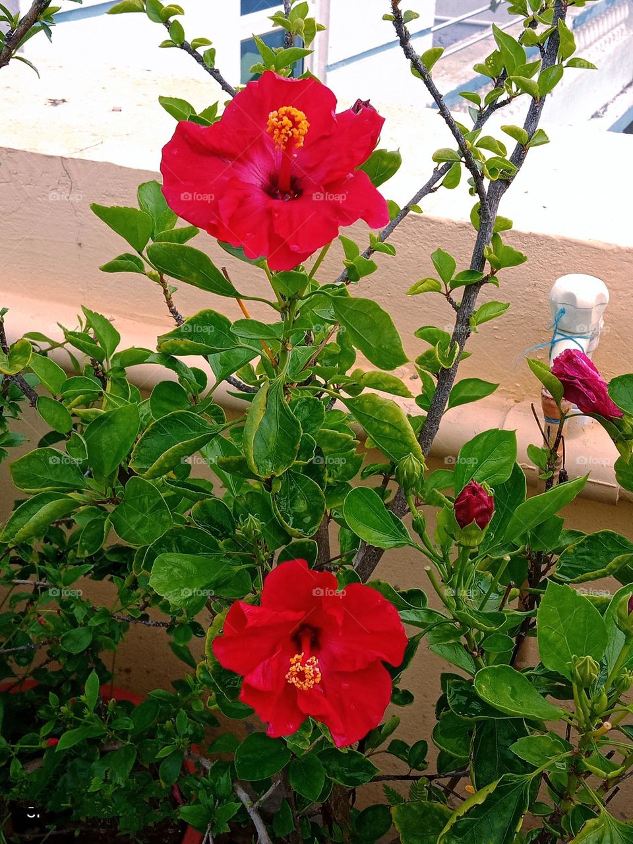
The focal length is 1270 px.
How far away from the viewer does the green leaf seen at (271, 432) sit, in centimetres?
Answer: That's 82.2 centimetres.
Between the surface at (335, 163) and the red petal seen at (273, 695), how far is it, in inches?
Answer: approx 13.7 inches
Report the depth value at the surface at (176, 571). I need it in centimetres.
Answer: Around 86.5 centimetres.
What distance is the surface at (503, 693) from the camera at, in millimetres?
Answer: 827 millimetres or so.
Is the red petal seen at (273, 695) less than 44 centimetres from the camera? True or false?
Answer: false
